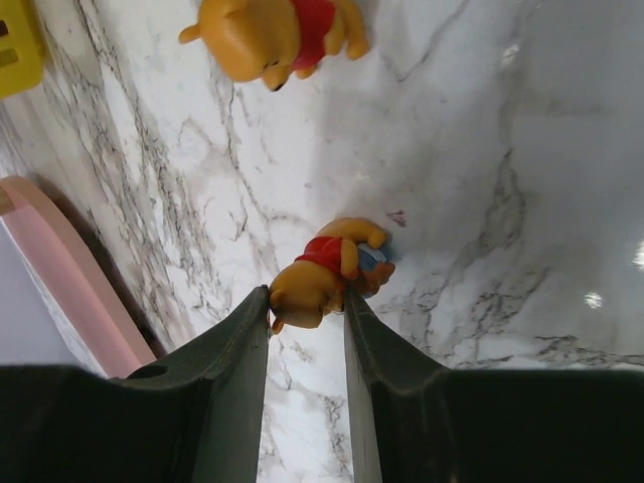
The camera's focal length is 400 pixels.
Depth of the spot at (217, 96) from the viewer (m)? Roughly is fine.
Around 0.18 metres
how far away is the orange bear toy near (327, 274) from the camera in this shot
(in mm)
Around 140 millimetres
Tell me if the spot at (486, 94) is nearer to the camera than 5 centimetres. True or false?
False
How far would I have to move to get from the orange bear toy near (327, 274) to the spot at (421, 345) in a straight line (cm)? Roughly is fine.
Around 7 centimetres
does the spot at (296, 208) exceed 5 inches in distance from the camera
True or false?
True
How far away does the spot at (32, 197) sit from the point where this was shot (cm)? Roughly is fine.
Around 35 centimetres
